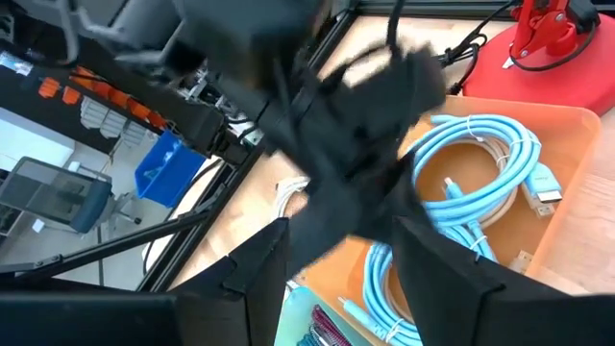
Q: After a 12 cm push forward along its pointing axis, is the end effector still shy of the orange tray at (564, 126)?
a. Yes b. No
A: a
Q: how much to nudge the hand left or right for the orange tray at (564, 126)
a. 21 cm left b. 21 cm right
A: b
